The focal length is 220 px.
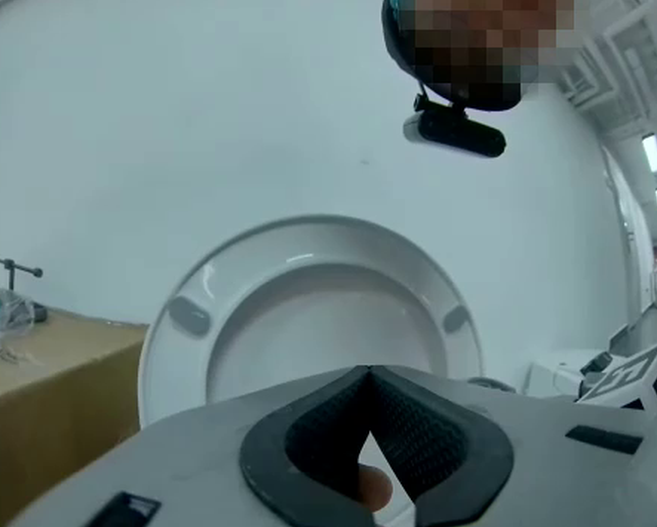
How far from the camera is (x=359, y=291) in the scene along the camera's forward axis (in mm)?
211

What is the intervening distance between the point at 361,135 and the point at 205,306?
45.5 centimetres

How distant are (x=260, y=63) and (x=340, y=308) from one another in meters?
0.580

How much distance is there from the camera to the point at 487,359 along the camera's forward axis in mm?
469

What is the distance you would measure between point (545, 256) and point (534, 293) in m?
0.157

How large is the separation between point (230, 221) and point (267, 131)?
0.649 ft

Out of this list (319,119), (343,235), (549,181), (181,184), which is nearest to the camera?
(343,235)

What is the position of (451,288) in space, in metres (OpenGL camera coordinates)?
(0.140, -0.030, -0.232)

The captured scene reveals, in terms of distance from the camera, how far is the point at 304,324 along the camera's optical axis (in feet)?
0.641

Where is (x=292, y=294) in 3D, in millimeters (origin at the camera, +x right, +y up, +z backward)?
(-31, -27, -197)

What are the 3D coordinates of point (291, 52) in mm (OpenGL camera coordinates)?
(-110, 525, -435)

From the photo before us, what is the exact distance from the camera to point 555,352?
0.514 meters

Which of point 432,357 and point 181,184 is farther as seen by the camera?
point 181,184

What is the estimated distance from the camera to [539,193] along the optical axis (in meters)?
0.595

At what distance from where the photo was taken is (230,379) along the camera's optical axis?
0.568ft

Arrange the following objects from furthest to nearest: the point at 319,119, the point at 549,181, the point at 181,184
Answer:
the point at 549,181 > the point at 319,119 > the point at 181,184

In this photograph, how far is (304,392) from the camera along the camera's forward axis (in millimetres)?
83

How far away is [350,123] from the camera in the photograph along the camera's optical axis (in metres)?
0.450

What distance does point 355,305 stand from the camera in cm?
20.8

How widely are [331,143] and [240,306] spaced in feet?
1.276

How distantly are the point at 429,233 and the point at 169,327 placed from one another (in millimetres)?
483

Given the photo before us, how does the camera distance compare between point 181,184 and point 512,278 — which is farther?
point 512,278

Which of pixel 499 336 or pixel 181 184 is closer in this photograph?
pixel 181 184
